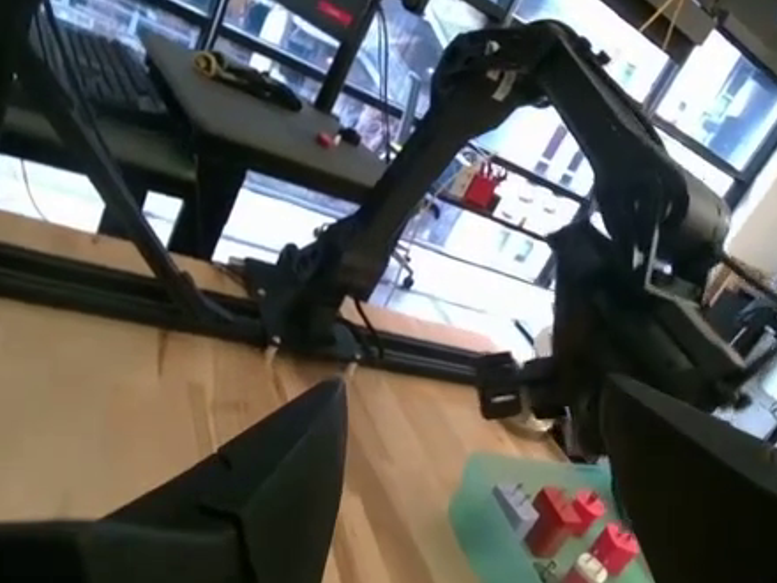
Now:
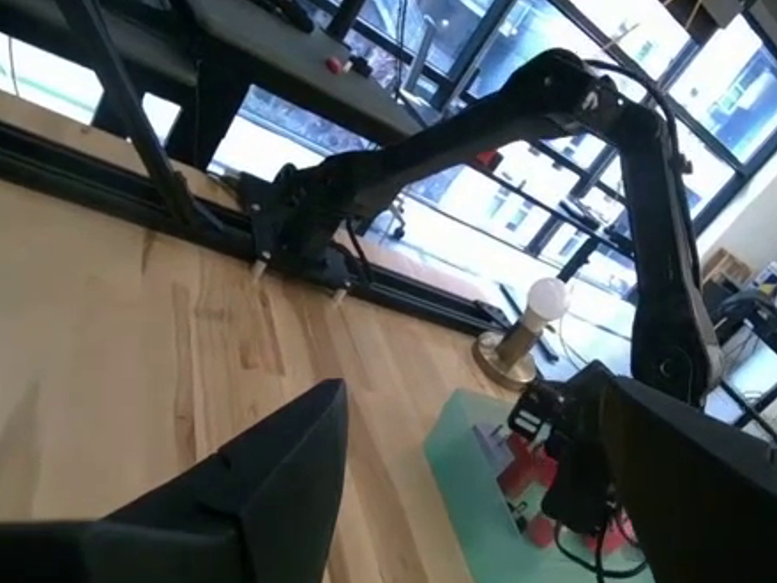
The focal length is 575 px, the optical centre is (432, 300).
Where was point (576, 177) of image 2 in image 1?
[576, 205]
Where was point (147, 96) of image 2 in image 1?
[151, 196]
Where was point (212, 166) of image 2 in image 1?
[217, 257]
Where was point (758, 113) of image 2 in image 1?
[748, 120]
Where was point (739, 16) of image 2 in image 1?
[713, 32]
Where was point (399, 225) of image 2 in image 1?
[408, 274]
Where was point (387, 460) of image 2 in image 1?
[413, 531]
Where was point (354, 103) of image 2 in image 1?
[346, 174]
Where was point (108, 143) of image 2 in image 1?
[115, 250]
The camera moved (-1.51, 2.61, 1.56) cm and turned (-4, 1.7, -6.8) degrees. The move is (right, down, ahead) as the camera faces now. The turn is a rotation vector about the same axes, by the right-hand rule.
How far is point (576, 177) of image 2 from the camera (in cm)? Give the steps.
Same point in image 1: (576, 205)
Lens distortion: small
Without the rotation = (576, 205) rotated by (4, -1.7, 6.8) degrees = (572, 181)
Parallax in x = 572 - 576 = -4 px, too small to triangulate
Estimated depth: about 399.3 cm
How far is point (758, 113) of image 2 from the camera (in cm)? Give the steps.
Same point in image 1: (748, 120)
Lens distortion: small
Without the rotation = (748, 120) rotated by (4, -1.7, 6.8) degrees = (754, 117)
Parallax in x = 754 - 758 = -4 px, too small to triangulate
Estimated depth: about 379.5 cm
